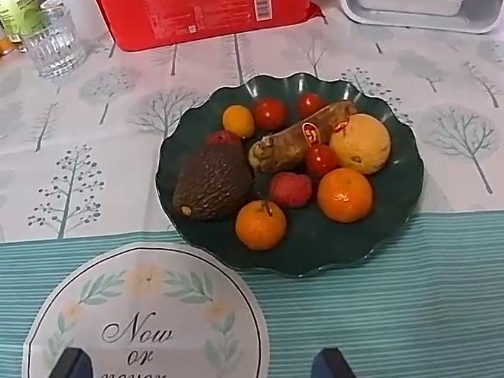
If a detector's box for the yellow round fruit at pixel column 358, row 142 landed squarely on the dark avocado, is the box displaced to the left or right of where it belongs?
left
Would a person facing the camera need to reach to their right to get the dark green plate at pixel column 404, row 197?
no
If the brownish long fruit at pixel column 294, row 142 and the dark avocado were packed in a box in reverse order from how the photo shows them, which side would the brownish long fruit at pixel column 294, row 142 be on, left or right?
left
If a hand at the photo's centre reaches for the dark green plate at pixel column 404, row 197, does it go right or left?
right
